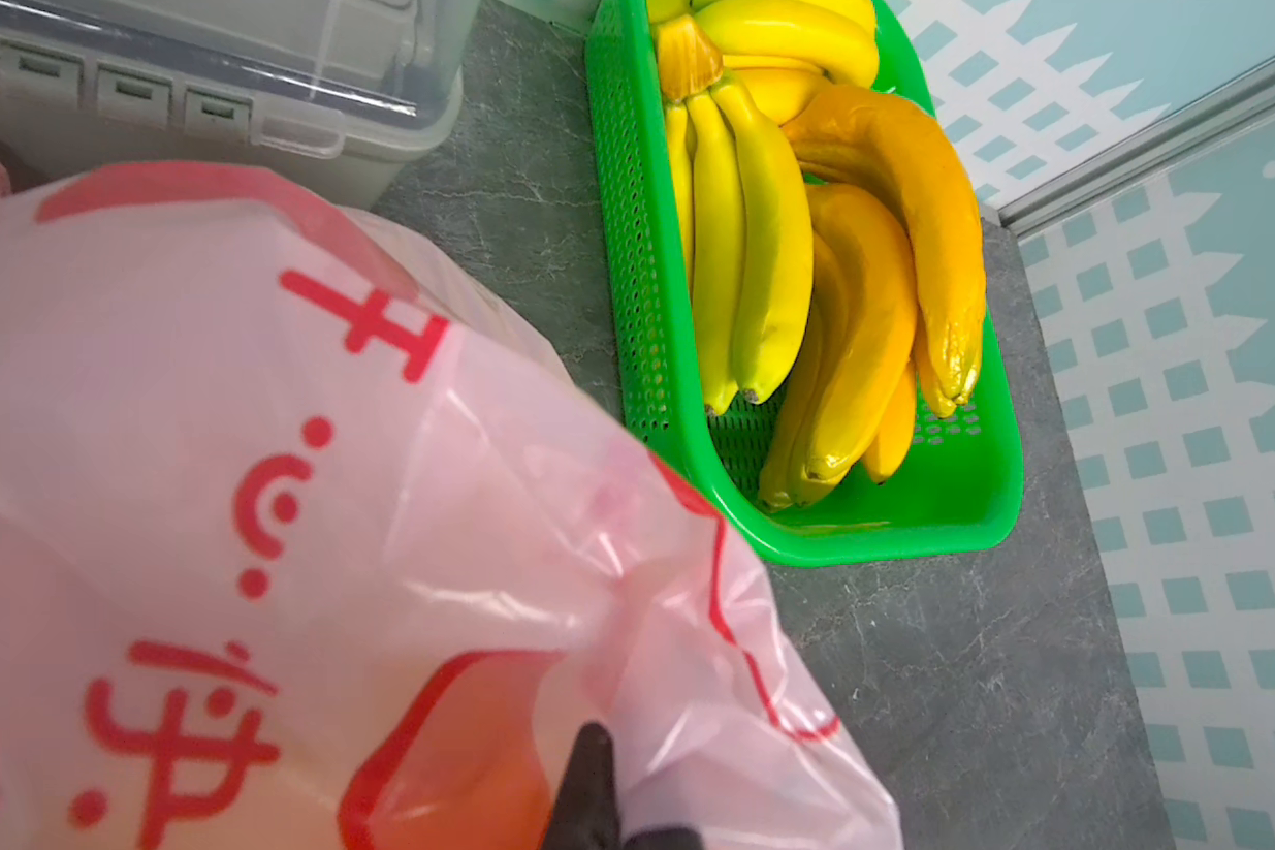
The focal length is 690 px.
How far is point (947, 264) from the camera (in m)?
0.367
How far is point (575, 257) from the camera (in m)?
0.400
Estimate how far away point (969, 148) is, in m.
0.693
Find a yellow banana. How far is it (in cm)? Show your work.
Location: (773, 302)
Edges: (756, 107), (778, 385)
Size in pixels = √((778 - 756)² + (385 - 107)²) = 279 px
Actual size ≈ 14.5 cm
Distance from the camera = focal length · actual size / size in pixels = 690 · 14.5 / 279 = 35.9 cm
